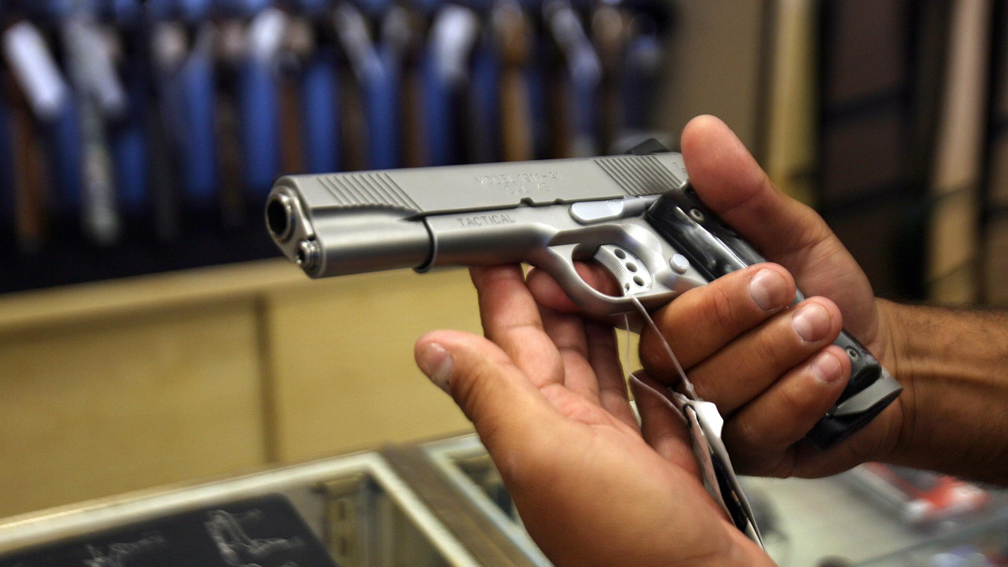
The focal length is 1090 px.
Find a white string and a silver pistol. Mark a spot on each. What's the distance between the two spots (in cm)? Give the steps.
White string: at (667, 349), depth ≈ 36.7 cm
Silver pistol: at (548, 238), depth ≈ 36.0 cm
Offset in the image plane ≈ 5.5 cm
Depth offset = 36.7 - 36.0 = 0.7 cm
Distance = sqrt(offset in the image plane^2 + depth offset^2) = sqrt(5.5^2 + 0.7^2) = 5.5 cm
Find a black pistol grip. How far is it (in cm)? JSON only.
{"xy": [739, 255], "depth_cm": 37.0}
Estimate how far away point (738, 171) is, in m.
0.377
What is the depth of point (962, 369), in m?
0.421
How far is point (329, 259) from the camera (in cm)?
31.8
